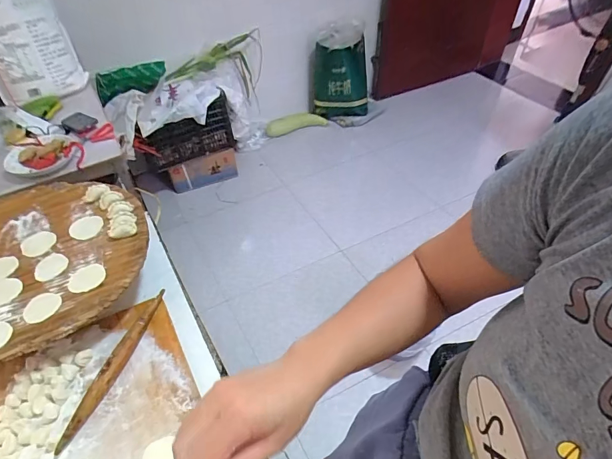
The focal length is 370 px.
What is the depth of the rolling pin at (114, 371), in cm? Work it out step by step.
Endpoints: (163, 289), (55, 455)
Real span ≈ 36.5 cm
Span in the image = √((163 − 55)² + (455 − 289)²) = 198 px
Distance from the camera = focal length × real span ÷ span in the image = 370 × 36.5 ÷ 198 = 68.2 cm
